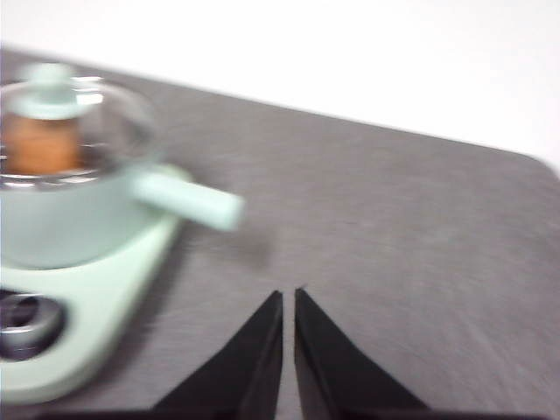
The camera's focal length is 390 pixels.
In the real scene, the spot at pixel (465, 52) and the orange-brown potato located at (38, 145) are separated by 62 centimetres, point to point.
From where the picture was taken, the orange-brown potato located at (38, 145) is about 30 centimetres away.
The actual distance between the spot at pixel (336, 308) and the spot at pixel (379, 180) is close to 26 centimetres.
